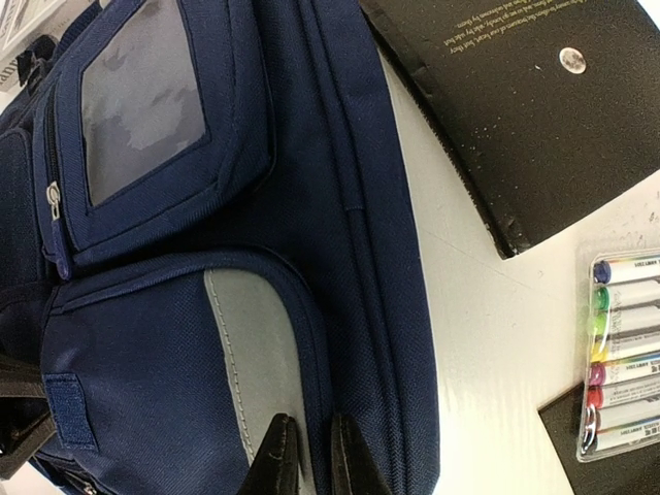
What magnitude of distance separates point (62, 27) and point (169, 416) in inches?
13.08

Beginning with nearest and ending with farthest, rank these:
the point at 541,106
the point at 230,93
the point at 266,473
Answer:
1. the point at 266,473
2. the point at 230,93
3. the point at 541,106

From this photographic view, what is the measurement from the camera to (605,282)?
0.412 ft

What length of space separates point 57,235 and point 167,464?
0.12m

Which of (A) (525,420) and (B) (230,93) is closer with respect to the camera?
(B) (230,93)

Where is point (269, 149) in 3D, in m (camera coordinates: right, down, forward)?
(-0.018, -0.034, 0.119)

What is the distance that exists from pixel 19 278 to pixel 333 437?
21.8 centimetres

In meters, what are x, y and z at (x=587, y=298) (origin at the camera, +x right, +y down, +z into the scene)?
(0.126, 0.024, 0.136)

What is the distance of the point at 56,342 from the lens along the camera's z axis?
14.0 cm

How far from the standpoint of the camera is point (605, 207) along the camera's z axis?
13.3 centimetres

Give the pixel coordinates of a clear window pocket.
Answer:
(138, 108)

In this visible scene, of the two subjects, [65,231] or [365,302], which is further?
[65,231]

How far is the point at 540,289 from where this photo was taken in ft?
0.47

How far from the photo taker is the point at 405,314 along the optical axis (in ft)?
0.35

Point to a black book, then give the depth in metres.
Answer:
[516,104], 0.131 metres

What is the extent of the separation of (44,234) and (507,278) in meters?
0.24

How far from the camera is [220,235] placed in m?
0.13

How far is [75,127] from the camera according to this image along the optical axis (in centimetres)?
14.0

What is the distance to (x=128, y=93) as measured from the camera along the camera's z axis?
0.410ft

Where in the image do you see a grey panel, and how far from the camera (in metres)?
(258, 351), 0.100 metres
